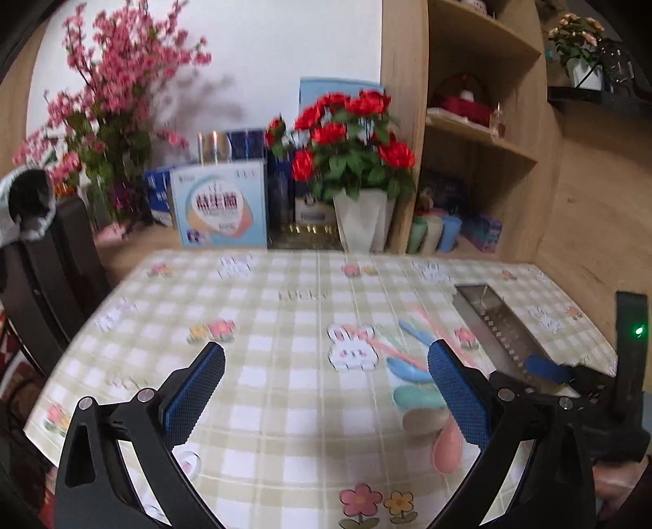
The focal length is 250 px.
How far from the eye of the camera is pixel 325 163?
484mm

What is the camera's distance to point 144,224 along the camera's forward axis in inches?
31.92

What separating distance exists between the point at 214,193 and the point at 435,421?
68.2 centimetres

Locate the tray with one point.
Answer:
[494, 325]

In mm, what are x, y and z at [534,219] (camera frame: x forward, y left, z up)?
(576, -663, 162)

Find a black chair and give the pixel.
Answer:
(53, 252)

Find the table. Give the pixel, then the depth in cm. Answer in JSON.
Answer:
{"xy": [265, 309], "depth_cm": 42.5}

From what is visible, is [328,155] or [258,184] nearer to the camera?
[328,155]

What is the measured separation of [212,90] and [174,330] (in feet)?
2.750

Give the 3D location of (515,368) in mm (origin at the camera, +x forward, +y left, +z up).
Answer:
(263, -274, -140)

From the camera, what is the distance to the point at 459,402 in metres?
0.075

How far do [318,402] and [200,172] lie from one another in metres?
0.608

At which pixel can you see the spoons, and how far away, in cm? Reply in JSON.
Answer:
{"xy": [415, 396], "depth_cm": 26.2}

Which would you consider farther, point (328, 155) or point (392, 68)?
point (392, 68)

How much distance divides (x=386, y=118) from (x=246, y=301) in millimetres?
459

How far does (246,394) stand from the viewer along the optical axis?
277 mm

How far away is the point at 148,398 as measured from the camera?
0.205 ft

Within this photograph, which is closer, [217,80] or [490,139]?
[490,139]

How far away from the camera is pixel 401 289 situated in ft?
1.634

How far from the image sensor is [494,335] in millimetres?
322

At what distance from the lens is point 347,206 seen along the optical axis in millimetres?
580
